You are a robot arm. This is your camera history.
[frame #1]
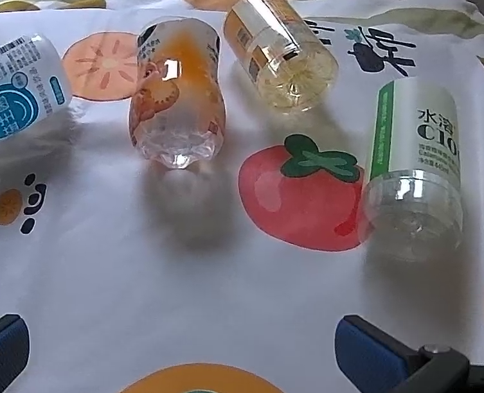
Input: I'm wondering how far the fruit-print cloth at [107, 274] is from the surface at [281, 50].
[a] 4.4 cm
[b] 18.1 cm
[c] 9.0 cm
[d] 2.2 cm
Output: [b] 18.1 cm
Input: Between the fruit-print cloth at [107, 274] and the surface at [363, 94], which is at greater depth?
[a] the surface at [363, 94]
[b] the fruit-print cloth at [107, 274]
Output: [a] the surface at [363, 94]
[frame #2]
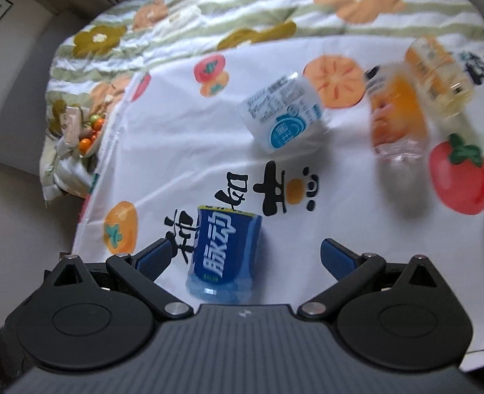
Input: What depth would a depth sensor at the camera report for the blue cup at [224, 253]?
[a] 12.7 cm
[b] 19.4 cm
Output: [b] 19.4 cm
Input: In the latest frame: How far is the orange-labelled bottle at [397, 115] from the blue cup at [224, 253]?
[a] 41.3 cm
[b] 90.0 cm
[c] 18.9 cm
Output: [c] 18.9 cm
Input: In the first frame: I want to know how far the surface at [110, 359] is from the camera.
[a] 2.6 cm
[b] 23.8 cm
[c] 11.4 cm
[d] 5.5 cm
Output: [b] 23.8 cm
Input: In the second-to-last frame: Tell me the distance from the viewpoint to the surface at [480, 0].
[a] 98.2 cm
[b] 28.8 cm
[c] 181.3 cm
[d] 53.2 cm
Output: [a] 98.2 cm
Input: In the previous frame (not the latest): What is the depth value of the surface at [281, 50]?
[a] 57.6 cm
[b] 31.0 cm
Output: [b] 31.0 cm
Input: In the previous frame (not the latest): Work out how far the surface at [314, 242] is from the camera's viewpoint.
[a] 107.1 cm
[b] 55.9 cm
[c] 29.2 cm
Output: [c] 29.2 cm
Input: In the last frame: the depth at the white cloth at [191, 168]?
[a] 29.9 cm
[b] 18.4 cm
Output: [a] 29.9 cm
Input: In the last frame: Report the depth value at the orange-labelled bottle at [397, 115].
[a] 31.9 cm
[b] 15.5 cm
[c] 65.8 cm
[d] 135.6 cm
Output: [b] 15.5 cm
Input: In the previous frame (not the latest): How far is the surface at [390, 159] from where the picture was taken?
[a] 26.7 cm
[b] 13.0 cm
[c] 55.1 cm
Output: [a] 26.7 cm
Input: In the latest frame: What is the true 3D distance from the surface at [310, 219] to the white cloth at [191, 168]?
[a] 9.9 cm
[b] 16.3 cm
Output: [b] 16.3 cm
